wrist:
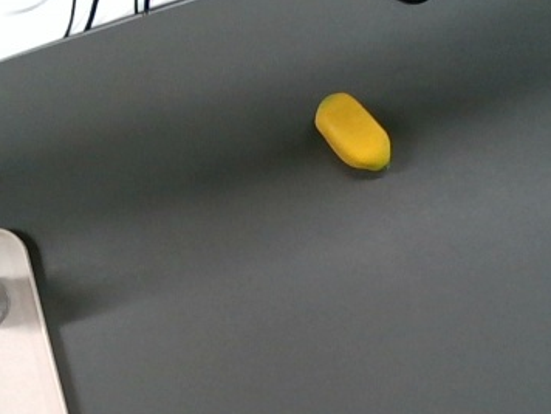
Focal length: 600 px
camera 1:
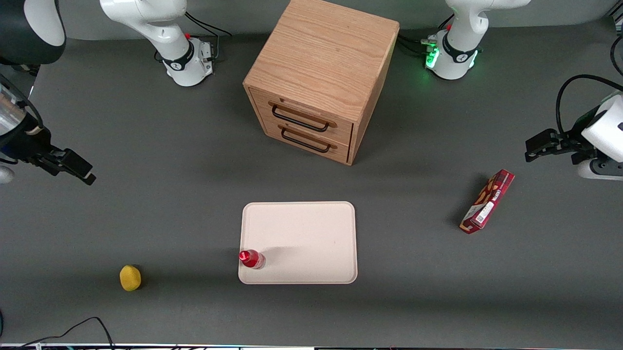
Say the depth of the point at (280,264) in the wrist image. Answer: Depth: 592 millimetres.
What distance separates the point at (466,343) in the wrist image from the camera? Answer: Roughly 565 millimetres from the viewpoint.
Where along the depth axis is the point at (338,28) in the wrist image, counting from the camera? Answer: Maybe 631 millimetres.
